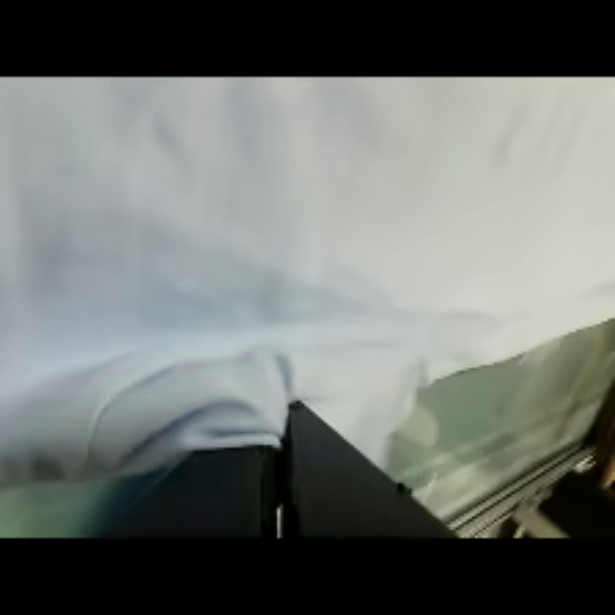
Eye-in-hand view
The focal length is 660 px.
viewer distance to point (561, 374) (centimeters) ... 51.4
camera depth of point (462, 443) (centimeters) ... 41.6
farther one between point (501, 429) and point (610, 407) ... point (610, 407)
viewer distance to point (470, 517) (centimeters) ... 50.6
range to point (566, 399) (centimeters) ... 56.1
